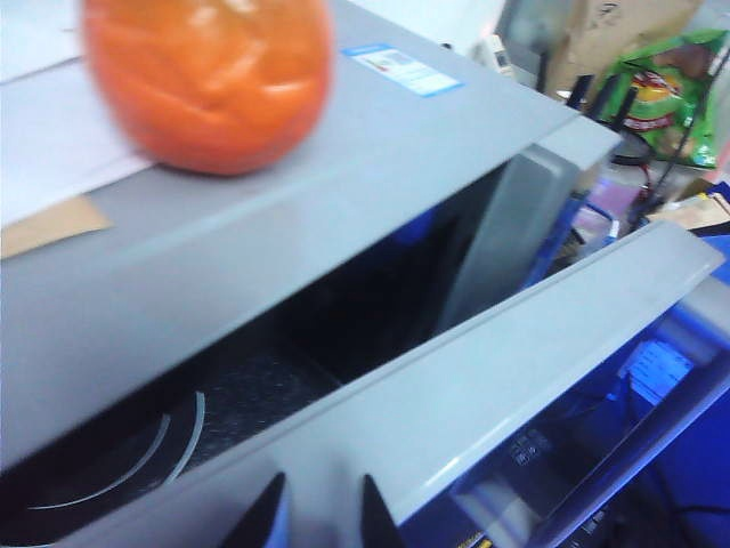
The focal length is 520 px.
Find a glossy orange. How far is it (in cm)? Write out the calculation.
Location: (217, 85)
Opposite edges: (100, 87), (327, 87)
Size in the image = 327 - 100 = 227 px
Real size ≈ 6.5 cm
Depth = focal length · real size / size in the image = 520 · 6.5 / 227 = 14.9 cm
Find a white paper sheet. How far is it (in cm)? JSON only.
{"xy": [64, 148], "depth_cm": 16.8}
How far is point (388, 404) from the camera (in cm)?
12.6
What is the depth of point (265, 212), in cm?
17.1
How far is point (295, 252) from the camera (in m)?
0.161
